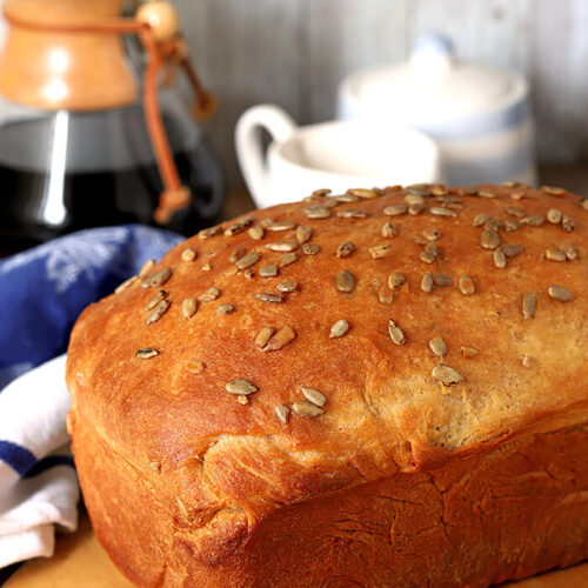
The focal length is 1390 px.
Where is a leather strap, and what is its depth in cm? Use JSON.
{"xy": [151, 97], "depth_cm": 78.3}
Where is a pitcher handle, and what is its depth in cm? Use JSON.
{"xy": [255, 146], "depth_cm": 82.7}
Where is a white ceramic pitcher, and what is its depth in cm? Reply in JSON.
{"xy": [327, 156], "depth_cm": 76.6}
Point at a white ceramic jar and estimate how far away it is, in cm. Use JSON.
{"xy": [450, 112], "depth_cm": 79.2}
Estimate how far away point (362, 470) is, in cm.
56.2
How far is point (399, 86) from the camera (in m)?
0.81
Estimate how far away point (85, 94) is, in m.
0.79
